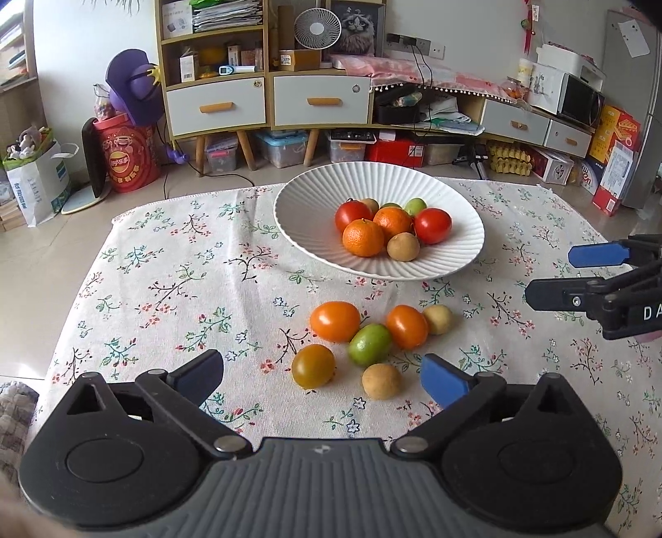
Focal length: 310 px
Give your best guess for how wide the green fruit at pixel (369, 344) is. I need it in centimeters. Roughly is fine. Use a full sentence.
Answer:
Side to side, the width of the green fruit at pixel (369, 344) is about 3cm.
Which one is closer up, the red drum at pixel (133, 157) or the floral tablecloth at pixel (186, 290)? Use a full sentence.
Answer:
Between the floral tablecloth at pixel (186, 290) and the red drum at pixel (133, 157), the nearer to the camera turns out to be the floral tablecloth.
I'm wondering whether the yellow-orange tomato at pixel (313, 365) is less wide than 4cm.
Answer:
yes
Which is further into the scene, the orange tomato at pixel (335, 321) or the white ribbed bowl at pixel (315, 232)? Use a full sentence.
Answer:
Comparing the orange tomato at pixel (335, 321) with the white ribbed bowl at pixel (315, 232), the object at greater depth is the white ribbed bowl.
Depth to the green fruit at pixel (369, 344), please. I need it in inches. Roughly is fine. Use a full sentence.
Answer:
The distance from the camera to the green fruit at pixel (369, 344) is 8in.
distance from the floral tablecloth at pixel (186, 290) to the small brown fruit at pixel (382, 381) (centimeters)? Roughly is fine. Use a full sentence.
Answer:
A straight line from the floral tablecloth at pixel (186, 290) to the small brown fruit at pixel (382, 381) would be 19cm long.
